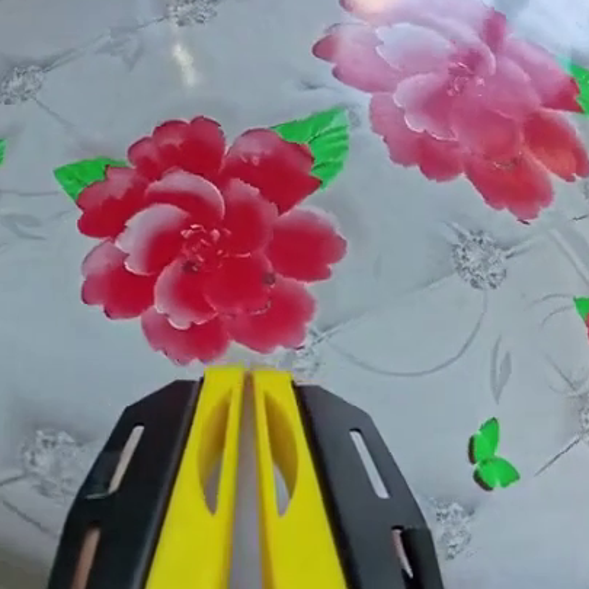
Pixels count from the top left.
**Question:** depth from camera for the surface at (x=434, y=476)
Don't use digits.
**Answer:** Twenty-one centimetres

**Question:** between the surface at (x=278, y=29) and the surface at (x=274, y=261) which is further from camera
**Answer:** The surface at (x=278, y=29)

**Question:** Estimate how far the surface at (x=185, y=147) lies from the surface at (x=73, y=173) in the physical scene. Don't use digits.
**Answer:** Seven centimetres

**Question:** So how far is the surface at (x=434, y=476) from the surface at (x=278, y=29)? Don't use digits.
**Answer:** Thirty-two centimetres

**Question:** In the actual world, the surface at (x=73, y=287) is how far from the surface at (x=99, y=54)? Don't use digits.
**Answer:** Eighteen centimetres

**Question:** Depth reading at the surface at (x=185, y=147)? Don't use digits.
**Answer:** Twenty-five centimetres

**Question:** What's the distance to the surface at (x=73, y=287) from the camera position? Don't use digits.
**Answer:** Twenty-one centimetres

